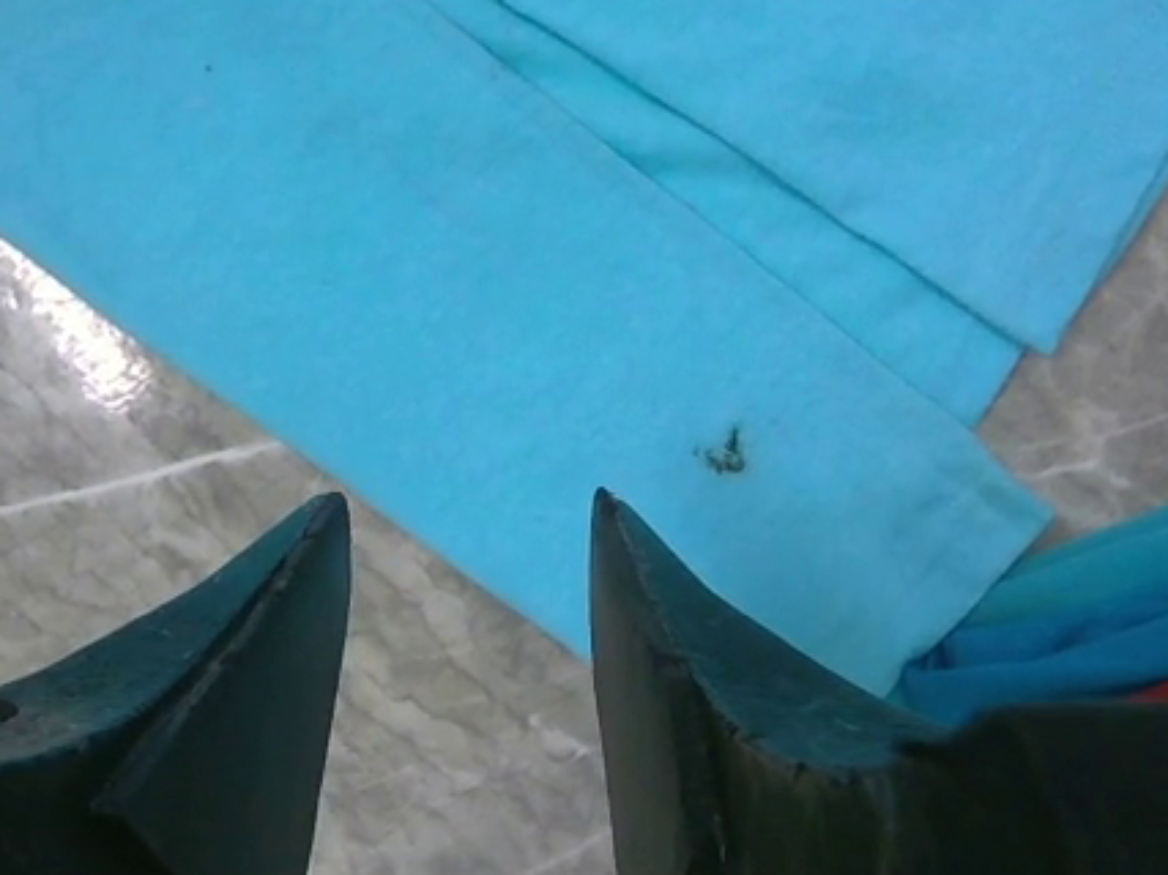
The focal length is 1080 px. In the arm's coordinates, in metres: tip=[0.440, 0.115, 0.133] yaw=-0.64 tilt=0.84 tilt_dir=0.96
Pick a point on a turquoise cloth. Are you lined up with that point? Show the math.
Turquoise cloth: at (1142, 602)
Going straight down, the gripper lands at: (502, 449)
Error right in the picture ≈ 0.145 m
Error up in the picture ≈ -0.032 m
Picture right, in the arm's axes = (cos(yaw), sin(yaw)) = (cos(-0.64), sin(-0.64)) = (0.802, -0.597)
Picture up, in the arm's axes = (-sin(yaw), cos(yaw)) = (0.597, 0.802)
Move = error right × picture right + error up × picture up = 0.145 × (0.802, -0.597) + (-0.032) × (0.597, 0.802) = (0.097, -0.112) m
Target = tip + move = (0.440, 0.115) + (0.097, -0.112) = (0.537, 0.003) m
Distance to move = √(0.097² + (-0.112)²) = 0.148 m
Lined up (within 0.02 m)? 0.148 ≥ 0.02, so no
